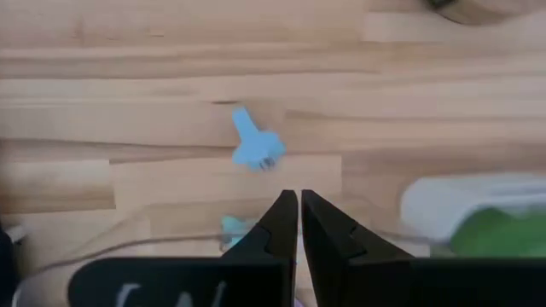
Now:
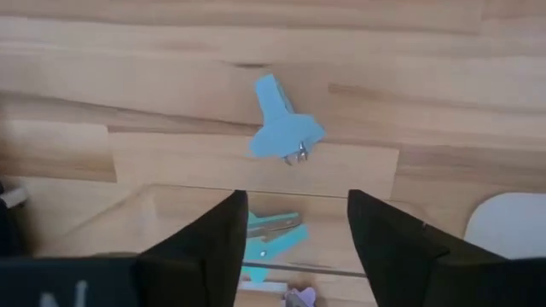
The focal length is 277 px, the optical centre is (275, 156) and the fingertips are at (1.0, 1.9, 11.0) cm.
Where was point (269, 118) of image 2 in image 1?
[245, 136]
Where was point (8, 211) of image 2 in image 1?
[11, 246]
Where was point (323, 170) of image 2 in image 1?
[288, 176]
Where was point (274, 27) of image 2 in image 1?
[241, 75]
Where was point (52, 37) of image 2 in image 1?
[63, 93]
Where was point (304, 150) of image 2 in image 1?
[272, 160]
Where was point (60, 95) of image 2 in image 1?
[67, 137]
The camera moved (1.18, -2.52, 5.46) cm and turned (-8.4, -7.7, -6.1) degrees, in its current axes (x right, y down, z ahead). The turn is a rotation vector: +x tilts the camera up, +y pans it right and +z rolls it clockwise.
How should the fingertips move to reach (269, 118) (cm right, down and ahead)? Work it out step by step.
In image 1: (245, 136)
Lens distortion: small
Without the rotation = (245, 136) rotated by (8.4, 7.7, 6.1) degrees = (287, 94)
Shift in y = 94 - 118 = -24 px
Pixels from centre = 94 - 156 = -62 px
Depth = (focal length × move down - pixels from centre × move ahead) / shift = (277 × (-2.52) - (-62) × 5.46) / (-24) = (-698.04 - (-338.52)) / (-24) = -359.52 / (-24) = 15.0 cm
Right of the camera = (x - centre x) × depth / focal length = (269 - 275) × 15.0 / 277 = -0.3 cm
Down from the camera = (y - centre y) × depth / focal length = (118 - 156) × 15.0 / 277 = -2.1 cm
From the fingertips = (right, down, depth) - fingertips = (-0.3, -2.1, 15.0) - (1.0, 1.9, 11.0) = (-1.3, -4.0, 4.0) cm
Between the fingers? no
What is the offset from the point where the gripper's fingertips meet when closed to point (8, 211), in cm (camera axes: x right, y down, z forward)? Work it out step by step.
In image 1: (11, 246)
Lens distortion: small
Without the rotation = (11, 246) rotated by (8.4, 7.7, 6.1) degrees = (75, 173)
Shift in x = 75 - 8 = 67 px
Pixels from centre = 75 - 275 = -200 px
Depth = (focal length × move right - pixels from centre × move ahead) / shift = (277 × 1.18 - (-200) × 5.46) / 67 = (326.86 - (-1092)) / 67 = 1418.86 / 67 = 21.2 cm
Right of the camera ≈ -20.7 cm
Down from the camera ≈ 4.2 cm
From the fingertips = (right, down, depth) - fingertips = (-20.7, 4.2, 21.2) - (1.0, 1.9, 11.0) = (-21.7, 2.3, 10.2) cm
Between the fingers? no
